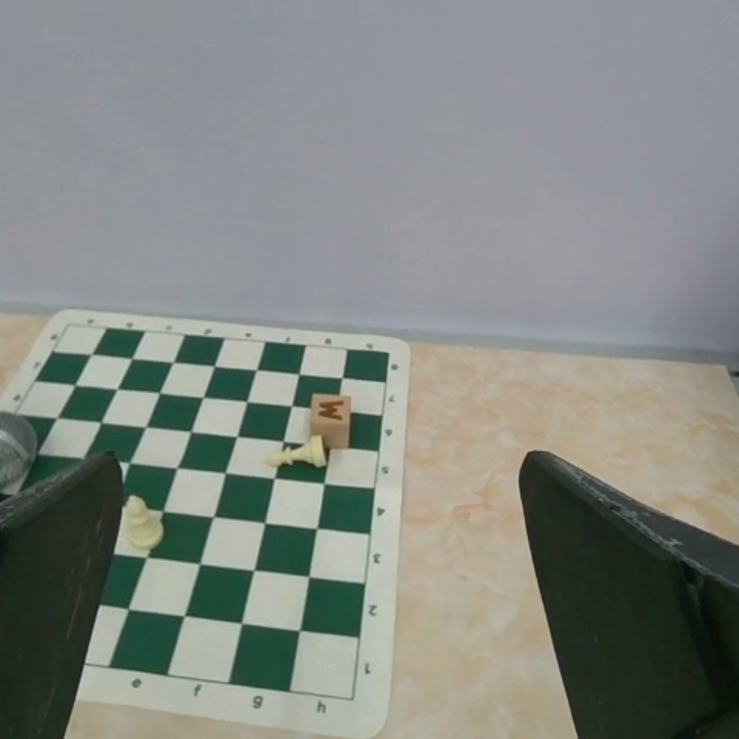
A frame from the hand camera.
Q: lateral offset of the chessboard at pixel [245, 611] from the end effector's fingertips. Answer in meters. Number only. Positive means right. -0.056
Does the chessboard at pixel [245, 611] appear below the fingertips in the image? yes
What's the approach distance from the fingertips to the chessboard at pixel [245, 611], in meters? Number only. 0.078
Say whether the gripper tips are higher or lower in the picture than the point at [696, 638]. higher
